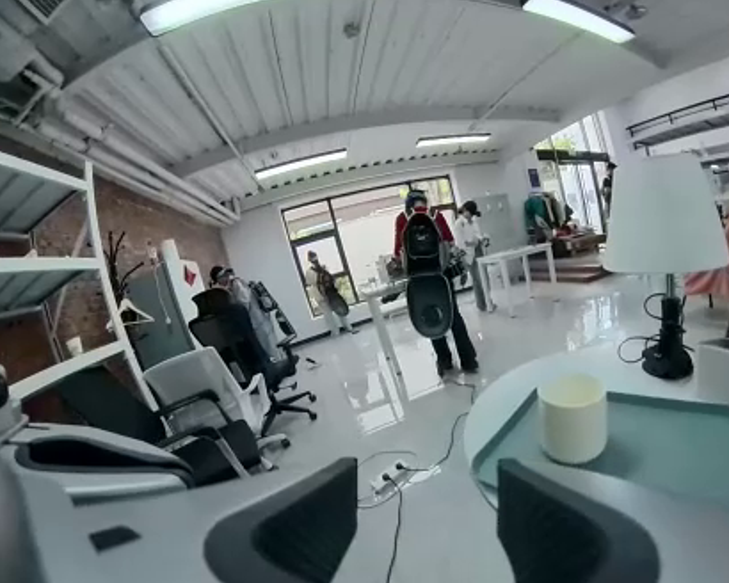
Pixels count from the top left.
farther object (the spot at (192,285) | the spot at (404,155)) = spot at (404,155)
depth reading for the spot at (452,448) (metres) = 1.16
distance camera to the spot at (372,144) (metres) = 4.06
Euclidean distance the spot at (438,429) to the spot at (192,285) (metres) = 2.23
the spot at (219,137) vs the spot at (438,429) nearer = spot at (438,429)
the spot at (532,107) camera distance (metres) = 3.26
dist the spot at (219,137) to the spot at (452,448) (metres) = 3.74
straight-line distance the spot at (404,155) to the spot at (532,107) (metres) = 2.29
